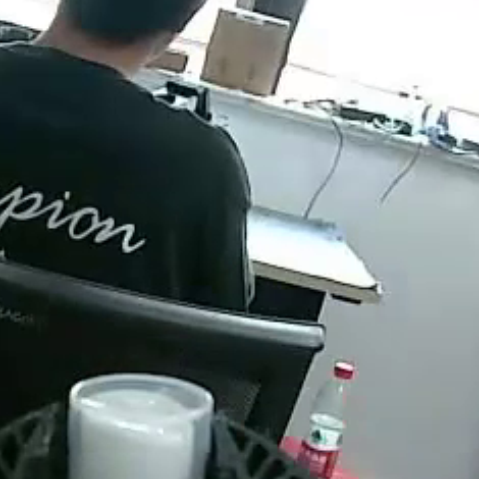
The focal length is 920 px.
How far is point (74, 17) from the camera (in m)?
0.876
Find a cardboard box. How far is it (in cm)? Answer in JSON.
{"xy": [249, 43], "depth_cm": 189.7}
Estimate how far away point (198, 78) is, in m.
1.926
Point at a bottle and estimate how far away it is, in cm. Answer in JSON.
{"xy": [321, 447], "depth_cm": 134.3}
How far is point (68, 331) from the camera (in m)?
0.670
